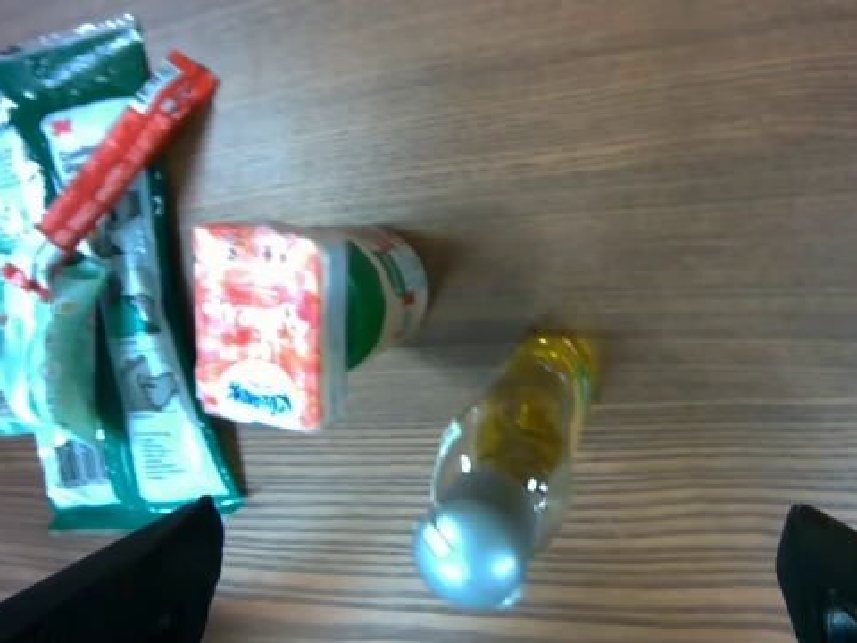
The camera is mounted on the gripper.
Lining my fingers up with the green pack at (x=38, y=97) takes a sideways move of 272 millimetres left.
The estimated depth of the green pack at (x=38, y=97) from the camera is 335 millimetres.
